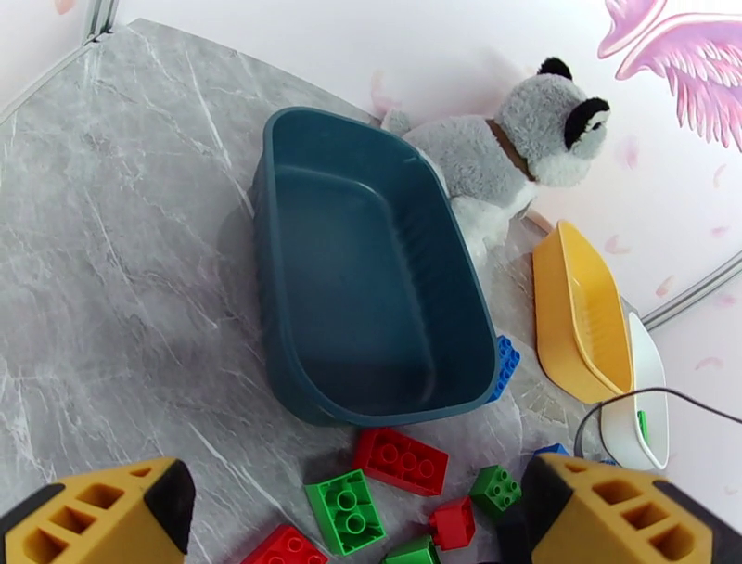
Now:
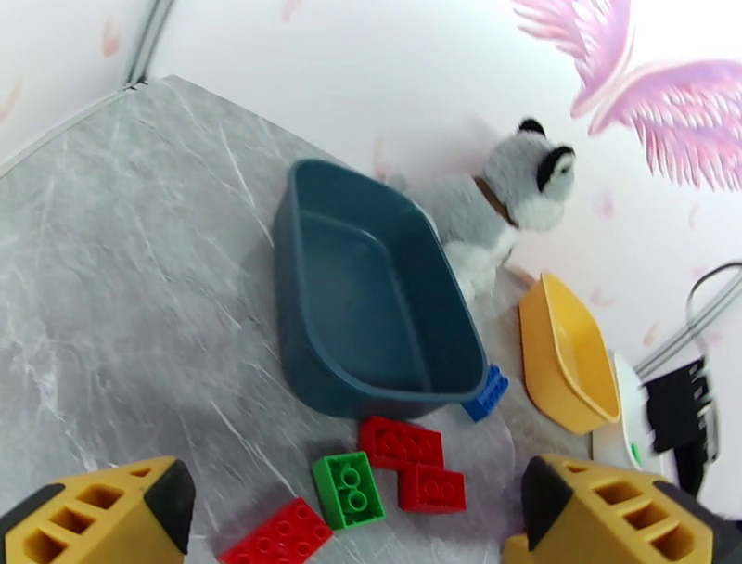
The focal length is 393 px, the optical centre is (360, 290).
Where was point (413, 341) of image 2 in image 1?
[416, 317]
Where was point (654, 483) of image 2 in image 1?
on the gripper
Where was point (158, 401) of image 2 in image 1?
[132, 432]
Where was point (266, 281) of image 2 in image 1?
[245, 262]
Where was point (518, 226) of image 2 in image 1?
[538, 182]
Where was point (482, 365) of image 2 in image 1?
[494, 362]
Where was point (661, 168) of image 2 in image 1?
[691, 122]
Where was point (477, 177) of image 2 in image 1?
[492, 122]
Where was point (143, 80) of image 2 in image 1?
[107, 28]
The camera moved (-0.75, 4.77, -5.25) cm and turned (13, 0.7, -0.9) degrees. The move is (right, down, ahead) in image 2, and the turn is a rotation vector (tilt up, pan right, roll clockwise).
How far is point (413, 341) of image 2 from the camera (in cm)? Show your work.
Same point in image 1: (416, 317)
Lens distortion: small
With the camera's turn undone = (416, 317) rotated by (-13, -0.7, 0.9) degrees = (412, 410)
Disparity in y = 410 - 341 = 69 px
Pixels from centre = 410 - 290 = 120 px
Depth = (focal length · move down - pixels from centre · move ahead) / disparity = (393 · 4.77 - 120 · (-5.25)) / 69 = (1874.61 - (-630)) / 69 = 2504.61 / 69 = 36.3 cm
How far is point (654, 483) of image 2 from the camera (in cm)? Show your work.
Same point in image 1: it moves with the camera, so can't triangulate
Estimated depth ≈ 5.9 cm
